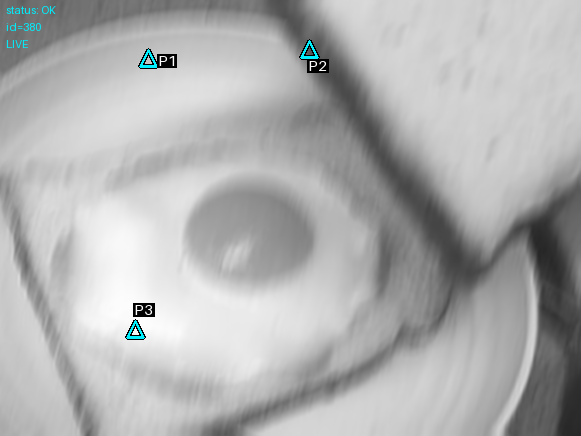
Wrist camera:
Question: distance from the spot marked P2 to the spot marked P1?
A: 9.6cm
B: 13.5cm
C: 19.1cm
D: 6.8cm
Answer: B

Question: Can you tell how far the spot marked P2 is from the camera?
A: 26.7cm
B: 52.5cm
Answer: A

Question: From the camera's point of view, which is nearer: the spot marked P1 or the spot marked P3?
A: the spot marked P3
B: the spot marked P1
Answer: A

